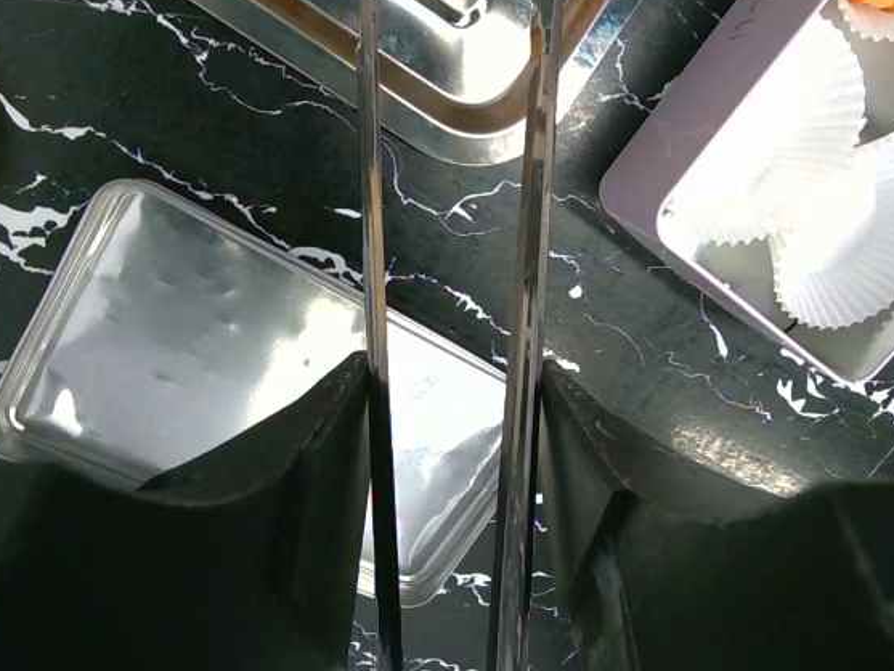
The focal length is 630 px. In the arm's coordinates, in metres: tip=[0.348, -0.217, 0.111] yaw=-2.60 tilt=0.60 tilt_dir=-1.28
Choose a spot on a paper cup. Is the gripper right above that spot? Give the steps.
Paper cup: at (873, 230)
Spot straight below the gripper: (420, 270)
Offset right in the image ≈ 0.185 m
Offset up in the image ≈ 0.015 m
Image right, in the arm's axes = (cos(yaw), sin(yaw)) = (cos(-2.60), sin(-2.60)) = (-0.857, -0.516)
Image up, in the arm's axes = (-sin(yaw), cos(yaw)) = (0.516, -0.857)
Move = offset right * image right + offset up * image up = 0.185 * (-0.857, -0.516) + 0.015 * (0.516, -0.857) = (-0.151, -0.108) m
Target = tip + move = (0.348, -0.217) + (-0.151, -0.108) = (0.197, -0.325) m
Length of the move = sqrt((-0.151)^2 + (-0.108)^2) = 0.186 m
Lined up (within 0.02 m)? 0.186 >= 0.02, so no
